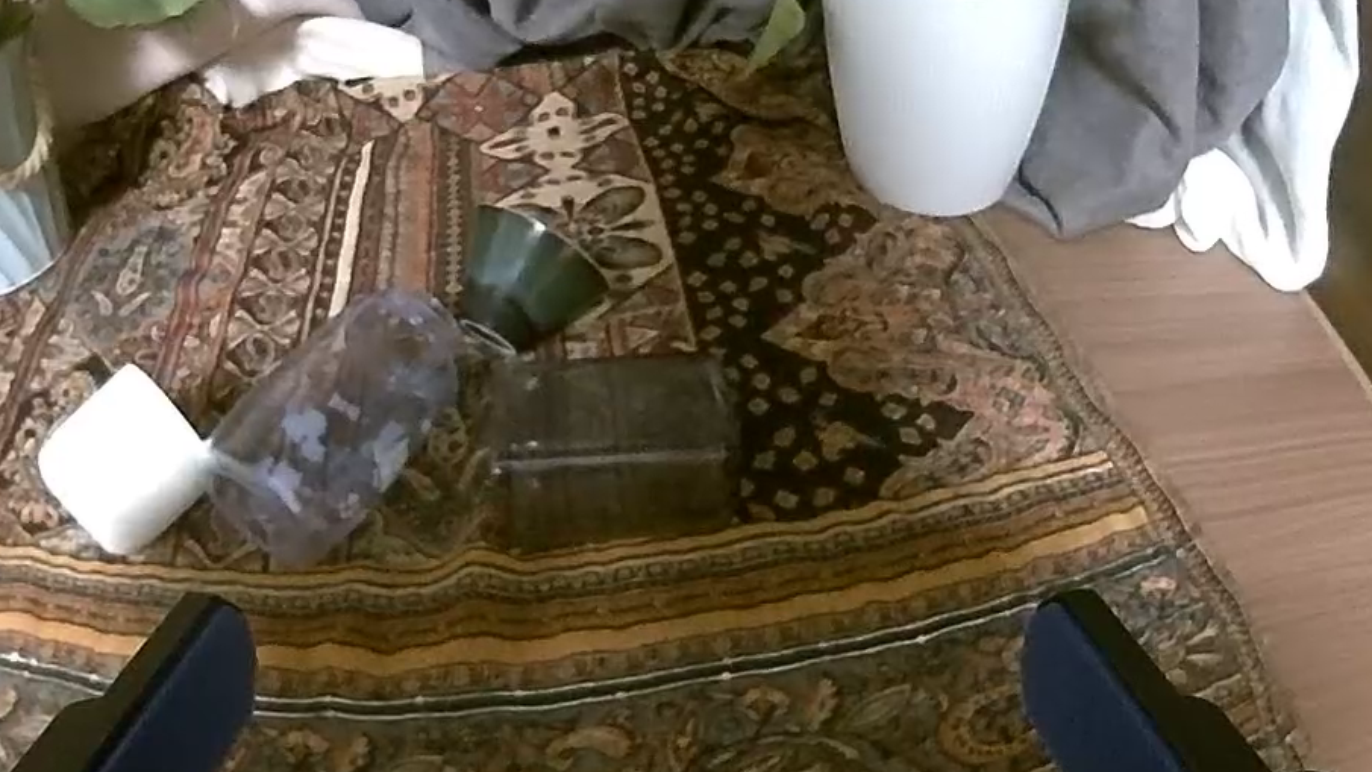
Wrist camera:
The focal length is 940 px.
> If this photo were flipped left-to-right, would the dark green cup near column 534, row 284 be to the left or right of the white cup near column 122, row 463?
left
> Suppose the dark green cup near column 534, row 284 is moved to where the white cup near column 122, row 463 now sits. Which way does it go in the image, right or left?
left
